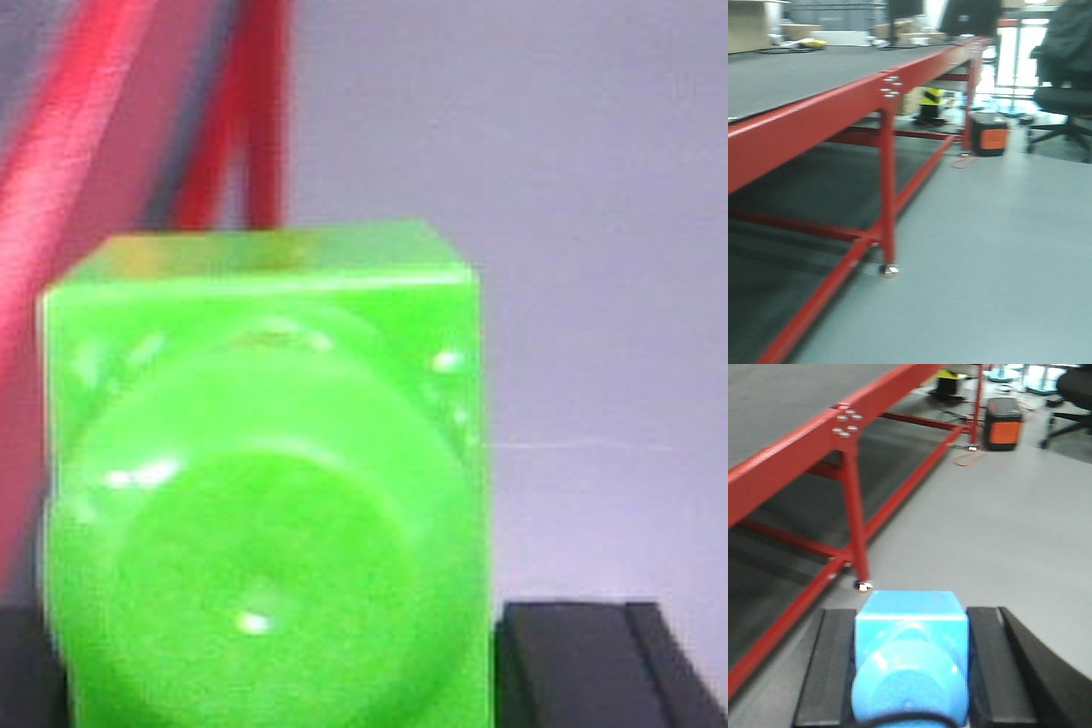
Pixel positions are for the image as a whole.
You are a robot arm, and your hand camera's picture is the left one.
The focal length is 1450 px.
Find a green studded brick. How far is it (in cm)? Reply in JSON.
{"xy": [264, 500], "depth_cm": 9.6}
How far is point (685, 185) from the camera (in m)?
1.77
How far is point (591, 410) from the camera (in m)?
1.53
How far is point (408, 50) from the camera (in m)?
1.96
